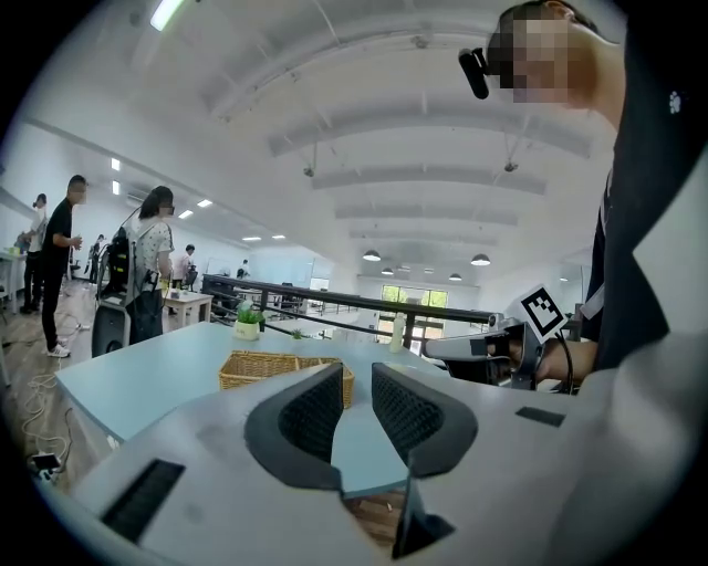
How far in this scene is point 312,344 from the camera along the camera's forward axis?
0.803m

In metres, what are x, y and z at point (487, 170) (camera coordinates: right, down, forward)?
(2.512, -2.138, 2.373)

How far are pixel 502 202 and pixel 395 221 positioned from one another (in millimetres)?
2831

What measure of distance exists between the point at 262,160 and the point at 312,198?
5.598ft

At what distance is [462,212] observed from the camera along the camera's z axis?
3.681m

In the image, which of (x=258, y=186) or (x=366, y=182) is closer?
(x=258, y=186)

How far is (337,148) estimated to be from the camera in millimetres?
2623

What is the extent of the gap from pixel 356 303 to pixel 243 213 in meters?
2.578

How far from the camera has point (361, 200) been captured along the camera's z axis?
4212mm

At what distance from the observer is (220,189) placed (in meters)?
1.914

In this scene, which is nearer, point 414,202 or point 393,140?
point 393,140

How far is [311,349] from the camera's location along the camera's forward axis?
2.374ft

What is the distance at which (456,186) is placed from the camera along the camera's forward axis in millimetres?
2982

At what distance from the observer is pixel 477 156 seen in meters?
2.151

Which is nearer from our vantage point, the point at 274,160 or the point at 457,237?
the point at 274,160

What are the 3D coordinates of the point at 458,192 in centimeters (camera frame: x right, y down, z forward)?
(227.6, -198.8, 314.3)

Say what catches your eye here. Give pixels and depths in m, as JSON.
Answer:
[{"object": "box", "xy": [278, 368], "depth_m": 0.399}]

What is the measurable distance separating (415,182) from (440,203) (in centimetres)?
92.6
